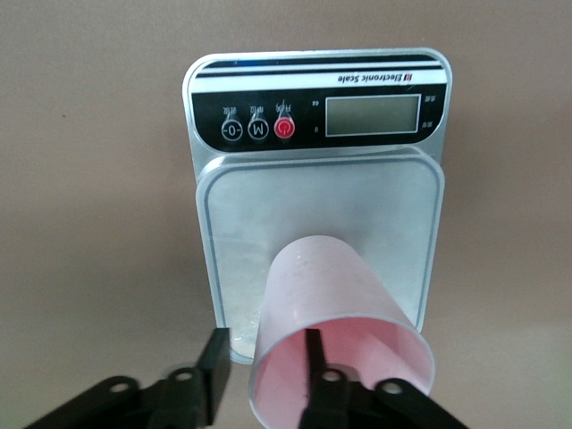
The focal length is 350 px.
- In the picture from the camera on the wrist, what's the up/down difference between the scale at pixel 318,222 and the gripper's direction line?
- up 5.5 centimeters
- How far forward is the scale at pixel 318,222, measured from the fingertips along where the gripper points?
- 4.9 centimeters
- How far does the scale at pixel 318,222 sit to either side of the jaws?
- right 2.8 centimeters
